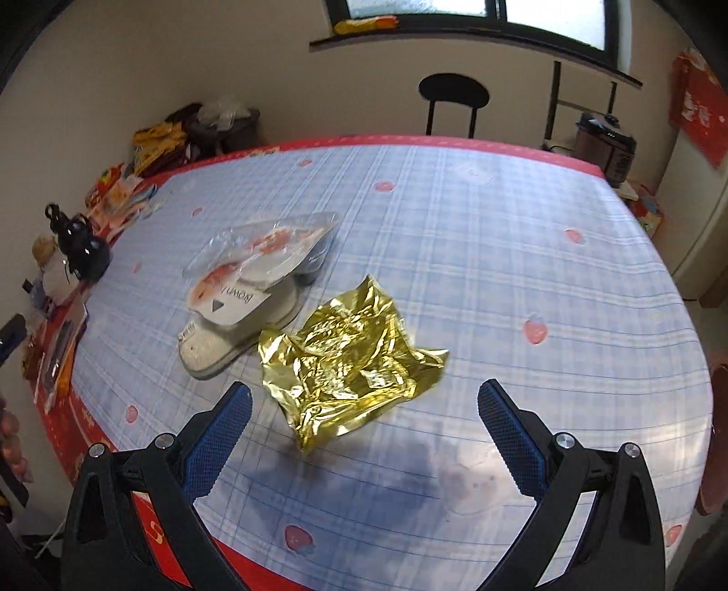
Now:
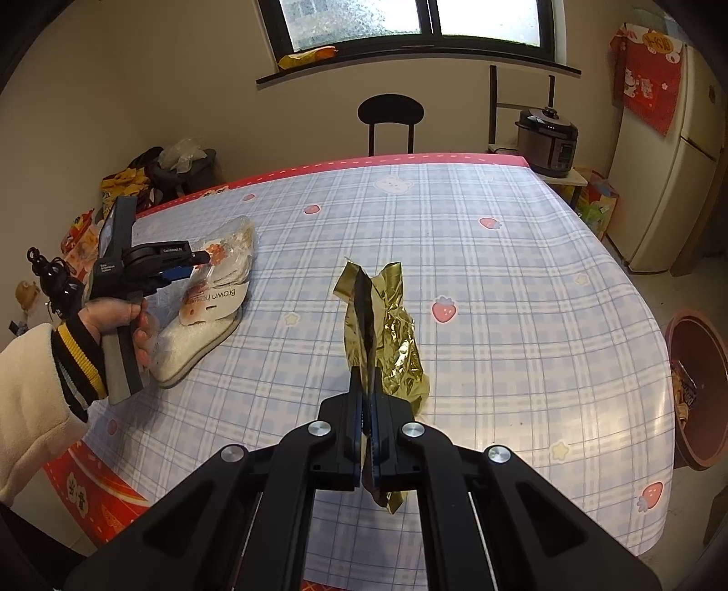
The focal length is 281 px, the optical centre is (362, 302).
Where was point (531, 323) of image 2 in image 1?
[611, 356]
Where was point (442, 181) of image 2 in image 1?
[525, 179]
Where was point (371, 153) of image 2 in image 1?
[431, 132]
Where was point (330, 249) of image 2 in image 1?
[409, 238]
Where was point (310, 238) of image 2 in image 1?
[384, 220]
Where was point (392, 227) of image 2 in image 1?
[478, 223]
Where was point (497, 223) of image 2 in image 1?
[582, 238]
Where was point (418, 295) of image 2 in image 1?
[509, 308]
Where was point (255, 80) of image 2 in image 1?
[309, 42]
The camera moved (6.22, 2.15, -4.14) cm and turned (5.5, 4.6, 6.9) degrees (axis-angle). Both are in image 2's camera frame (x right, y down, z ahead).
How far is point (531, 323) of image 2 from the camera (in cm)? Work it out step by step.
Match in image 1: (611, 356)
Lens distortion: too large to triangulate
Depth by eye ≈ 24.3 cm
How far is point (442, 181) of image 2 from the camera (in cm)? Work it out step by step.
Match in image 1: (525, 179)
Lens distortion: too large to triangulate
Depth by eye ≈ 41.7 cm
